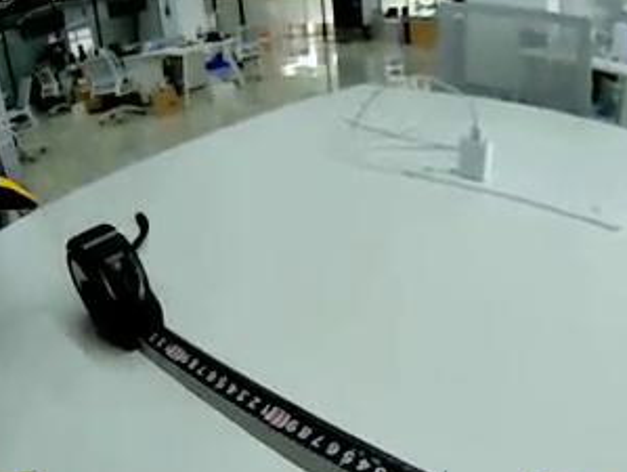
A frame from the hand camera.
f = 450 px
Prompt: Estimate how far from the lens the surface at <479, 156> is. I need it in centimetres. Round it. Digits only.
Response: 54

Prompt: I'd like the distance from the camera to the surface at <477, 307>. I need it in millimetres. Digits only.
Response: 338

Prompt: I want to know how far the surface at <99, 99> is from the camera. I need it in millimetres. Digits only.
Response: 4312

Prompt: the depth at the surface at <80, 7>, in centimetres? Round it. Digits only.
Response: 462

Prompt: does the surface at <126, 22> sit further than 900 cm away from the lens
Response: No.

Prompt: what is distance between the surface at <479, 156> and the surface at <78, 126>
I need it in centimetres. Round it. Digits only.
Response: 439

